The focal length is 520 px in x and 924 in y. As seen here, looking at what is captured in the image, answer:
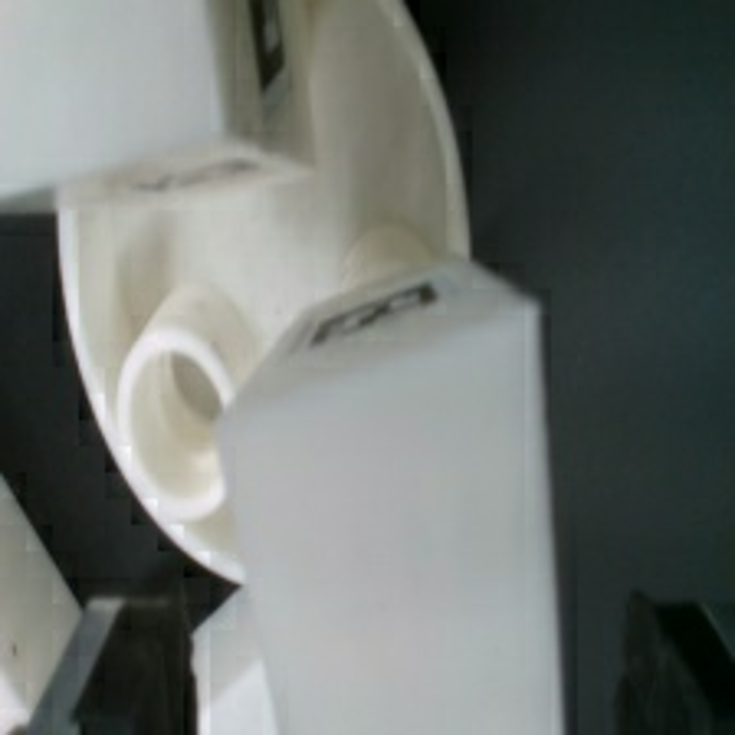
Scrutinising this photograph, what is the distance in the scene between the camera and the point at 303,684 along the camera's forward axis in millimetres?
62

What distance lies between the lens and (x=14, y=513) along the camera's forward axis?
17.4 centimetres

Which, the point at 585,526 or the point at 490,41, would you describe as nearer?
the point at 490,41

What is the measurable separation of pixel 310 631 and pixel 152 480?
3.76 inches

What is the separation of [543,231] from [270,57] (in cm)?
9.7

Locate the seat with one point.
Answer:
(378, 149)

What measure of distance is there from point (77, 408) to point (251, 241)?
0.071m

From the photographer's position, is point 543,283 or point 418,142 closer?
point 418,142

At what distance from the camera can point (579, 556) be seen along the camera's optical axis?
0.180 metres

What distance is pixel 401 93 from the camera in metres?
0.134

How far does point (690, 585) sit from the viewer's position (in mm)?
182

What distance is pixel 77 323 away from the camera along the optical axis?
13.2 cm

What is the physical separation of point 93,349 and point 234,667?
6.9 centimetres

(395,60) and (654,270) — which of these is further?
(654,270)

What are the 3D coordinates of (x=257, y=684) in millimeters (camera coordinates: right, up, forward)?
(-35, -55, 157)

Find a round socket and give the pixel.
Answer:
[172, 388]

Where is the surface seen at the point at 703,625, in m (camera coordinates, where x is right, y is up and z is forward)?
(0.047, -0.021, 0.073)

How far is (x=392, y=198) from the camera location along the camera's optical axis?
5.61 inches

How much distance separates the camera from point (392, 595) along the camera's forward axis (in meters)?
0.059
